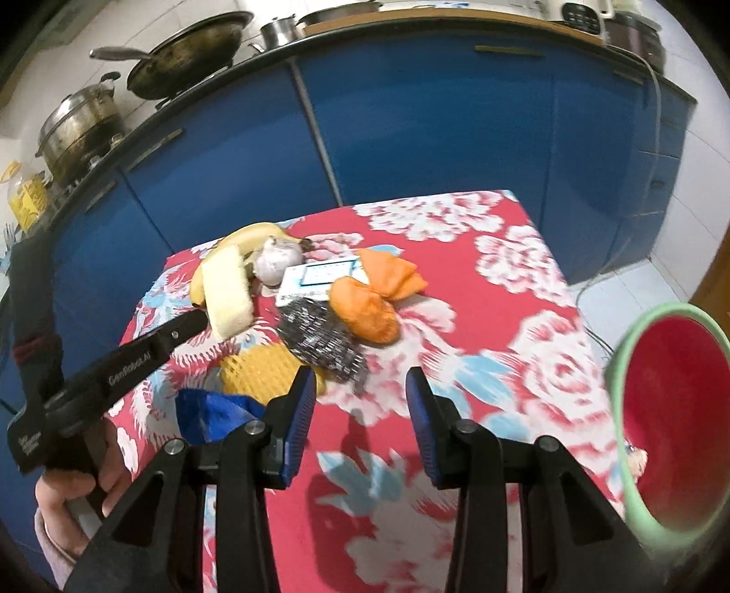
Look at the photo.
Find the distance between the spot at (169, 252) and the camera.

51.2 centimeters.

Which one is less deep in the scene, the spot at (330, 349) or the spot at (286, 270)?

The spot at (330, 349).

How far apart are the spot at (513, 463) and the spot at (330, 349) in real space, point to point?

13.2 centimeters.

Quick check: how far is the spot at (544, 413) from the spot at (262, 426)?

16.7 centimeters.

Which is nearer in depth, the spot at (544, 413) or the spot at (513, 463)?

The spot at (513, 463).

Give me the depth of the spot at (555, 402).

14.6 centimeters.

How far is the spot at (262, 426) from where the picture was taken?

7.7 centimeters.

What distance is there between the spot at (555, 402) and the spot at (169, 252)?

69.2 centimeters.

